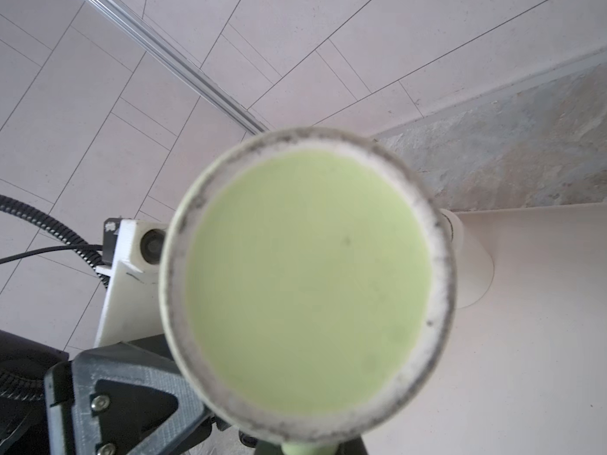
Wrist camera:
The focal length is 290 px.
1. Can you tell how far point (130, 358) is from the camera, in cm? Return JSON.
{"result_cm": 14.2}
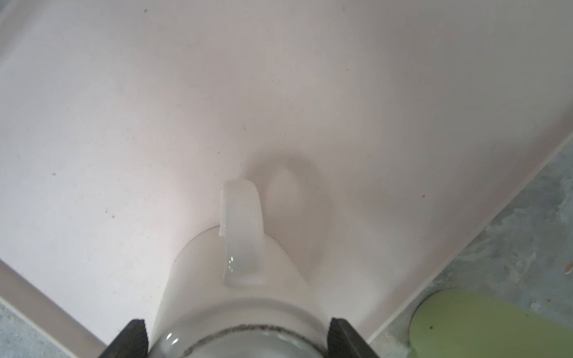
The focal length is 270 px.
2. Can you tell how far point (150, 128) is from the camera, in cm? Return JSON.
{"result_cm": 14.5}
